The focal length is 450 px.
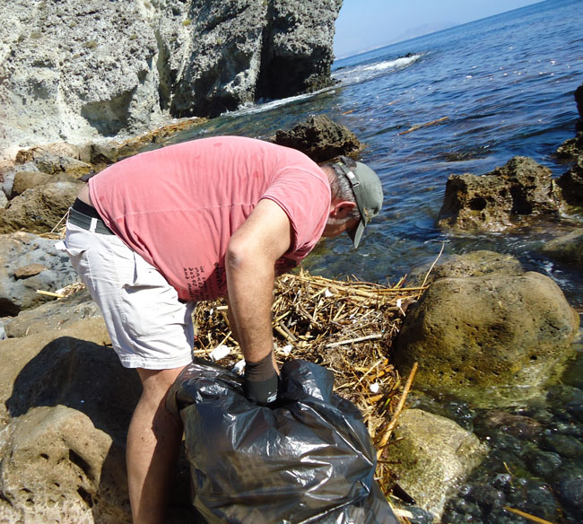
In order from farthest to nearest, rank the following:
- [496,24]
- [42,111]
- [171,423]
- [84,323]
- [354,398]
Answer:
[496,24]
[42,111]
[84,323]
[354,398]
[171,423]

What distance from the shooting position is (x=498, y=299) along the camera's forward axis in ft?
10.8

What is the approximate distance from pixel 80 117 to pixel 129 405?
25.4m

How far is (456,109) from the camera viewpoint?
1484cm

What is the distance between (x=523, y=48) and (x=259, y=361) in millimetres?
30982

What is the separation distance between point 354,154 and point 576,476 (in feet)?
36.4

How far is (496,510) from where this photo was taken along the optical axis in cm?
226

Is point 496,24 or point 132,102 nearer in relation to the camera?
point 132,102

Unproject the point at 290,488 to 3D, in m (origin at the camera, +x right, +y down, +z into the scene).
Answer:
(-0.01, 0.87, 1.72)

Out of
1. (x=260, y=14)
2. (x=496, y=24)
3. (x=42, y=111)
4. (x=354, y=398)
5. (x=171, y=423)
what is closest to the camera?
(x=171, y=423)

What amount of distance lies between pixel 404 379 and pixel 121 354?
6.73ft

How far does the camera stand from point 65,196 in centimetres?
874

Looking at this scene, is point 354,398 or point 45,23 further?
point 45,23

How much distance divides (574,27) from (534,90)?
19.9 m

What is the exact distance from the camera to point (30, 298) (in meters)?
5.32

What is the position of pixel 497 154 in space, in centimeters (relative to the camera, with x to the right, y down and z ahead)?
(438, -228, 955)

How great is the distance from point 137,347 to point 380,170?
9106 mm

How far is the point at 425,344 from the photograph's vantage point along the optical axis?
3318mm

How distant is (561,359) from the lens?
127 inches

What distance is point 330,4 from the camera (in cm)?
3180

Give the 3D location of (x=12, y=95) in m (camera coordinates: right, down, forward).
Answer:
(-13.45, -8.01, 21.58)

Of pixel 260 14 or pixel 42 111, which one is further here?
pixel 260 14

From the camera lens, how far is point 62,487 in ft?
7.66
